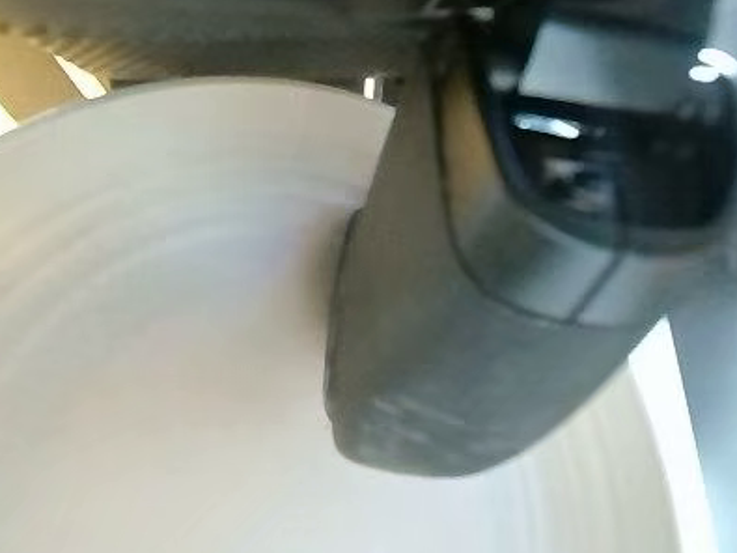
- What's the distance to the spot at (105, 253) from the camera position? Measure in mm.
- 66 millimeters
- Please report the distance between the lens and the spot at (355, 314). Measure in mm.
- 62 millimeters
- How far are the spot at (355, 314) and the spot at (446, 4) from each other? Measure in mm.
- 32 millimeters
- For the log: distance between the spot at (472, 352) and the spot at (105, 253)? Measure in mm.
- 44 millimeters
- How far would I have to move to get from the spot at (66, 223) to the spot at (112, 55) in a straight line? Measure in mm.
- 21 millimeters
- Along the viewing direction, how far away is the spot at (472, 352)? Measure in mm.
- 51 millimeters
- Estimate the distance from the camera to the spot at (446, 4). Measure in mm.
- 48 millimeters
